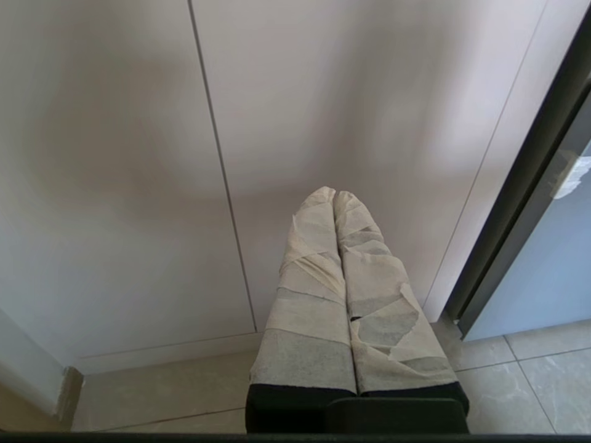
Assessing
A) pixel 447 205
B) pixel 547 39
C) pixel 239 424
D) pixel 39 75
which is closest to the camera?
pixel 39 75

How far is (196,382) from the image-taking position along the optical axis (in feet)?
3.477

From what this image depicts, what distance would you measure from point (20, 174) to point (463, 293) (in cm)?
100.6

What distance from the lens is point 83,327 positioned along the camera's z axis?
880mm

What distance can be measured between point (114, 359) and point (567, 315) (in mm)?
1199

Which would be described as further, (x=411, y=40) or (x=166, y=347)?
(x=166, y=347)

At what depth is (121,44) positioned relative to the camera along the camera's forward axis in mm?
473

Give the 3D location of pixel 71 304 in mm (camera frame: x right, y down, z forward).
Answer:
(-454, 168, 815)

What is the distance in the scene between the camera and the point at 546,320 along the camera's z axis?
1.089 m

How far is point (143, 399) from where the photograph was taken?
103.0cm

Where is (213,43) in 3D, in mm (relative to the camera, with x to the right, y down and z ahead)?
(-99, -216, 491)

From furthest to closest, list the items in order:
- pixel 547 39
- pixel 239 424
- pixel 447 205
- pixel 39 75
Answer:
1. pixel 239 424
2. pixel 447 205
3. pixel 547 39
4. pixel 39 75

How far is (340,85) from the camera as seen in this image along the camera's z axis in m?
0.564

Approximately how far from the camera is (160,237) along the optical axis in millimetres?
723

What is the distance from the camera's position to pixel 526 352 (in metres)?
1.119

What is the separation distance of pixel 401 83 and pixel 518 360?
0.905 m

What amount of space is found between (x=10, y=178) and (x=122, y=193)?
0.486 feet

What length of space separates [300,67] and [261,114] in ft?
0.279

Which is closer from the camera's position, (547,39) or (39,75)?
(39,75)

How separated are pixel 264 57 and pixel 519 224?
603 mm

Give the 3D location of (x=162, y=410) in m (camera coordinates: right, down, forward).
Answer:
(-0.336, 0.476, 1.016)

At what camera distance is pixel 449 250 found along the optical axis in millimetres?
914

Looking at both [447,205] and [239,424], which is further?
[239,424]
